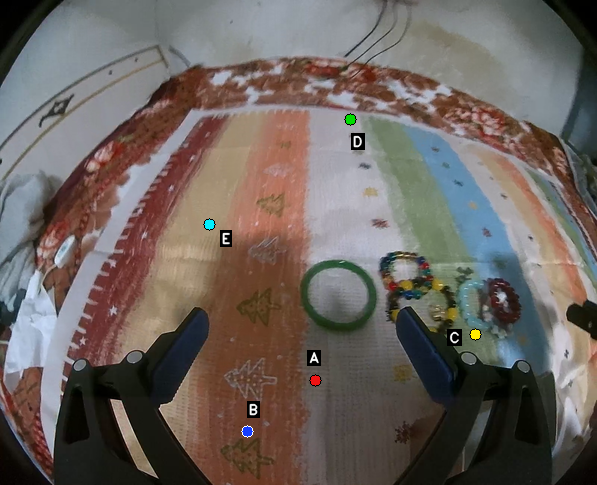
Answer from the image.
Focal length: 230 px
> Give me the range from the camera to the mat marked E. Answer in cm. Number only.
26.7
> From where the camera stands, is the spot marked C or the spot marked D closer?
spot marked C
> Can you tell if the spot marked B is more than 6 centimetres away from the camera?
Yes.
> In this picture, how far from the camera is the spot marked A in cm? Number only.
16.4
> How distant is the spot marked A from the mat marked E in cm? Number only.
21.2
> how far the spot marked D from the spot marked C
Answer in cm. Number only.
48.3
